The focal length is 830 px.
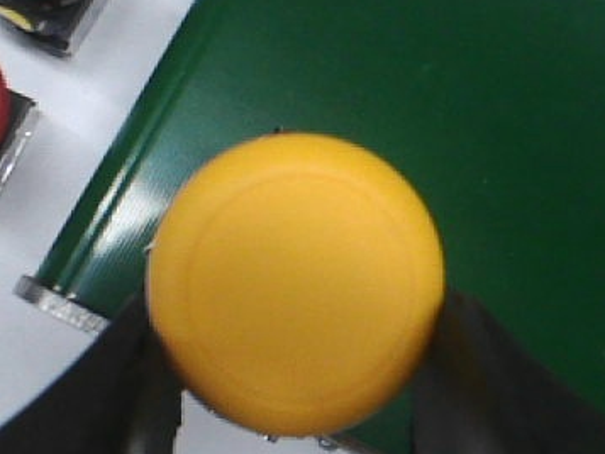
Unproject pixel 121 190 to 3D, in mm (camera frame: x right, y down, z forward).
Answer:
(-46, -9, 211)

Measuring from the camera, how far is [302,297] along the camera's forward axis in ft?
0.377

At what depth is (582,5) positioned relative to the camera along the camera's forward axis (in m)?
0.241

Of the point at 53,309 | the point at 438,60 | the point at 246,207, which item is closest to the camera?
the point at 246,207

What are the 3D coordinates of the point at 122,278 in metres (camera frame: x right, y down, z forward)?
(-0.045, 0.013, 0.209)

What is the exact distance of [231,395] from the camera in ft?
0.378

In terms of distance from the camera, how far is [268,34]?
220 millimetres

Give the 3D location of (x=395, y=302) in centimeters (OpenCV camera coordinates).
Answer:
(1.3, 1.0, 11.7)

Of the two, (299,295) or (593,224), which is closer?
(299,295)

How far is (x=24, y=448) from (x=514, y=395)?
0.051 metres

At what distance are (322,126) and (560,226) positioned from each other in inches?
2.90

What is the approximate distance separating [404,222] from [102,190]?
0.115 meters

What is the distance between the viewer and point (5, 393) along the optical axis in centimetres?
27.0

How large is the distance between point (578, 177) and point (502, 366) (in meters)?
0.152

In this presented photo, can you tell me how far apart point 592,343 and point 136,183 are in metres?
0.133

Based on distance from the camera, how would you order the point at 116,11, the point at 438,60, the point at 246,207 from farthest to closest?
the point at 116,11 → the point at 438,60 → the point at 246,207

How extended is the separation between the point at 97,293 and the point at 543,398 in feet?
0.453

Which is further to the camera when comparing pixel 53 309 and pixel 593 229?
pixel 593 229

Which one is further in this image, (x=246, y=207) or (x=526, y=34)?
(x=526, y=34)

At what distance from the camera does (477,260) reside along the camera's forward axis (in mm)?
231

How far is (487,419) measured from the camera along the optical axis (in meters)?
0.096

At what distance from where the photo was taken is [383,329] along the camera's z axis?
0.116 m

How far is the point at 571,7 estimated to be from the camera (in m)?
0.240
